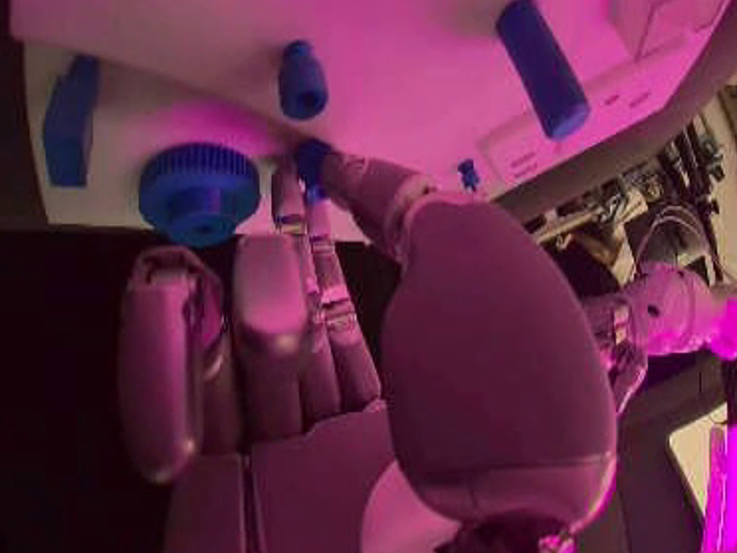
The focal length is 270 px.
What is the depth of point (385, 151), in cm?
14.2
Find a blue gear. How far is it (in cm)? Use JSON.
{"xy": [199, 193], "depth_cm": 9.9}
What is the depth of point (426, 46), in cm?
7.9
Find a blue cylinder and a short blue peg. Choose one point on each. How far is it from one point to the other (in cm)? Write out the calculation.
Blue cylinder: at (545, 66), depth ~ 6.4 cm
Short blue peg: at (300, 80), depth ~ 5.9 cm
Offset in the image plane ~ 6.9 cm
Depth offset = 6.4 - 5.9 = 0.5 cm
Distance = sqrt(offset in the image plane**2 + depth offset**2) = sqrt(6.9**2 + 0.5**2) = 6.9 cm
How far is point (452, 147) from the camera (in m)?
0.17
